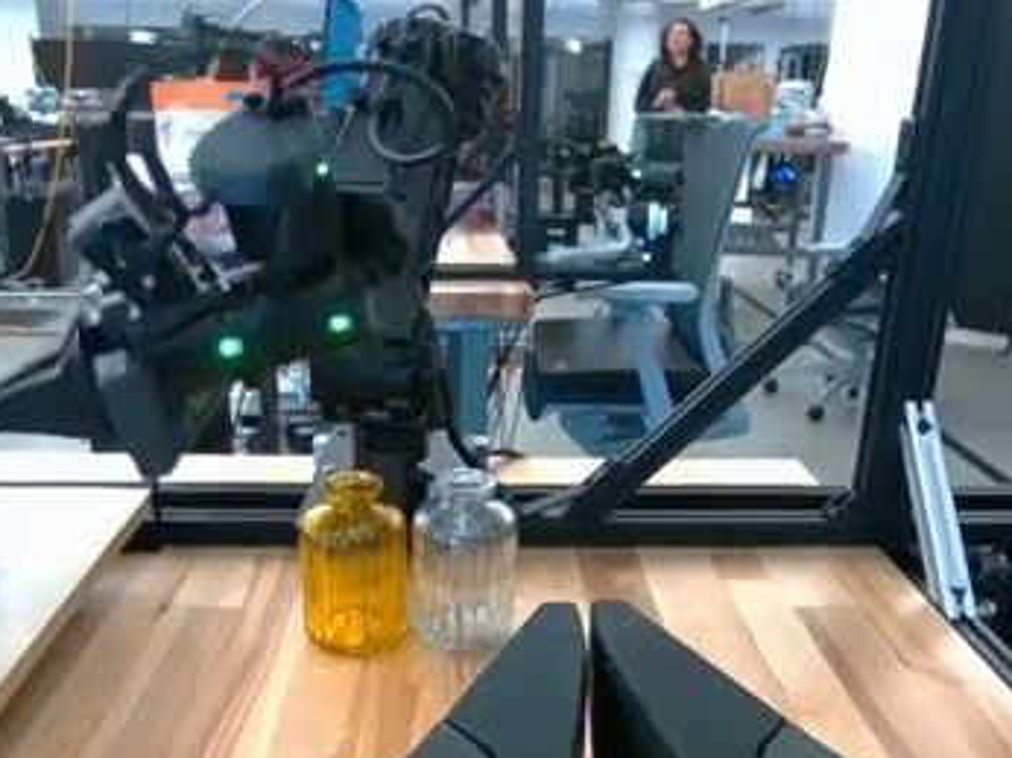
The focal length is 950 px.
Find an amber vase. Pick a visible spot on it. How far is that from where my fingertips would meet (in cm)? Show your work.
Where the fingertips would meet: pixel (594, 648), depth: about 11.0 cm
Amber vase: pixel (355, 557), depth: about 53.8 cm
Ahead = object depth - fingertip depth = 53.8 - 11.0 = 42.8 cm
Right of the fingertips: about -9.6 cm
Down from the fingertips: about 2.3 cm
Total distance = sqrt(ahead^2 + right^2 + down^2) = sqrt(42.8^2 + (-9.6)^2 + 2.3^2) = 43.9 cm
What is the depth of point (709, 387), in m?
0.66
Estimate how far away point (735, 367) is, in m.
0.66
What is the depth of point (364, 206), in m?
0.52
